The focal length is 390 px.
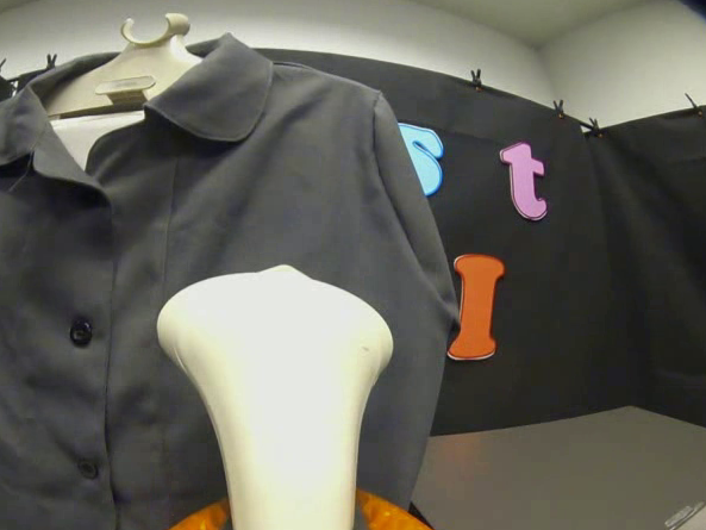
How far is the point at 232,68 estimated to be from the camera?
0.796 feet

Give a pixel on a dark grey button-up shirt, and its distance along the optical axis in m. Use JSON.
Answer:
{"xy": [45, 343], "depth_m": 0.176}

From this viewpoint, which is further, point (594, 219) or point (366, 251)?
point (594, 219)

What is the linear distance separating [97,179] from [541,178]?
1.308m

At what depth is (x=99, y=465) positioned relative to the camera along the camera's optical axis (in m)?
0.164

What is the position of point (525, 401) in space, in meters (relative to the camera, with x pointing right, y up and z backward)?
(0.564, -0.462, -1.081)

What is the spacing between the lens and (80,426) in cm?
16.8

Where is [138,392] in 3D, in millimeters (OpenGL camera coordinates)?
(-122, -80, -187)

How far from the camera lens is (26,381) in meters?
0.167

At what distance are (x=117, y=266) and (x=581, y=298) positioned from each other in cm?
135.0

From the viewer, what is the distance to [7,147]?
188mm

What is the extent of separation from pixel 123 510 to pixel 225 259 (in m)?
0.194

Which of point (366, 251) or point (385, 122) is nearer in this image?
point (366, 251)

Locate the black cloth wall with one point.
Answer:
[687, 272]

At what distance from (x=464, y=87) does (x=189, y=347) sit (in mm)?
1389

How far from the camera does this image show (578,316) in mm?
1165

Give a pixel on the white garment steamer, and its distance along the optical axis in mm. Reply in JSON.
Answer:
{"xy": [283, 415], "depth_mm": 108}

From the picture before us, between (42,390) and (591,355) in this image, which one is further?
(591,355)

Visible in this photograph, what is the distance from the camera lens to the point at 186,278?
0.698ft

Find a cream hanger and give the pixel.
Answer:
[141, 63]

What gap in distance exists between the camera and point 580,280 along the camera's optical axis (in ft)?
3.889
